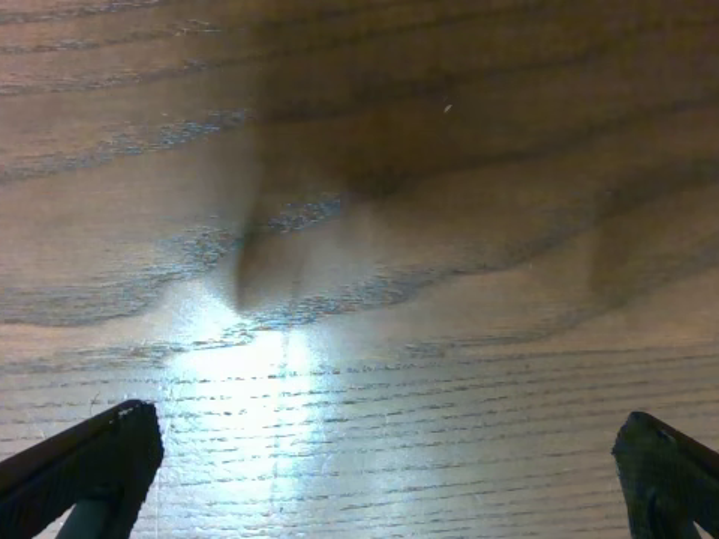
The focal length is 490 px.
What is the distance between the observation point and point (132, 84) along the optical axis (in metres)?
0.113

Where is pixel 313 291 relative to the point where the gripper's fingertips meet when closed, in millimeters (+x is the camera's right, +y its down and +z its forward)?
(-16, -29, 29)

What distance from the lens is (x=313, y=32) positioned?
0.351 ft

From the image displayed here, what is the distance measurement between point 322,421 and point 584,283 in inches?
3.07

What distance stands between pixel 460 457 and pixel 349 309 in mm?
53

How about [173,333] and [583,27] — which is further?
[173,333]

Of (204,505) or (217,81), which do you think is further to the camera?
(204,505)

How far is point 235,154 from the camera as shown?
0.116 meters

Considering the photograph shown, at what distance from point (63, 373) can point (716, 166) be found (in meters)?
0.174

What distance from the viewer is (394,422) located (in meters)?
0.133

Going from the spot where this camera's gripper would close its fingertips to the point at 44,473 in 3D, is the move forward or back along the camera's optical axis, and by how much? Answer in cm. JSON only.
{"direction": "back", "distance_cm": 2.5}

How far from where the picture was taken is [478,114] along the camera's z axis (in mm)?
109

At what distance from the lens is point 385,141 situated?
0.369 feet

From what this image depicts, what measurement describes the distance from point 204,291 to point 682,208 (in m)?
0.119

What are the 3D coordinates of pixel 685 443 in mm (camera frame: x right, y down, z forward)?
(53, 28, 76)

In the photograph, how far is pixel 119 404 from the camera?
0.136 meters

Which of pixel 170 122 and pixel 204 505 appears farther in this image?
pixel 204 505

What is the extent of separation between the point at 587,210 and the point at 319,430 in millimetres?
91

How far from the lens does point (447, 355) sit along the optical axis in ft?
0.414

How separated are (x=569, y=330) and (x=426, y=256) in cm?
4.2

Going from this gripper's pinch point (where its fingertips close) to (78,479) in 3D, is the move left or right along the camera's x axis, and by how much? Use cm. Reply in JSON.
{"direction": "left", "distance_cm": 4.7}

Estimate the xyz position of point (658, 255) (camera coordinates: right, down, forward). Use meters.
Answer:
(0.073, -0.003, 0.115)

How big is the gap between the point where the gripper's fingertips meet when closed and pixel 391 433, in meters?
0.041

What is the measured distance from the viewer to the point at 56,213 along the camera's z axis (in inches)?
4.86

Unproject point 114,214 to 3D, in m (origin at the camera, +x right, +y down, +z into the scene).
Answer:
(-0.060, -0.013, 0.122)
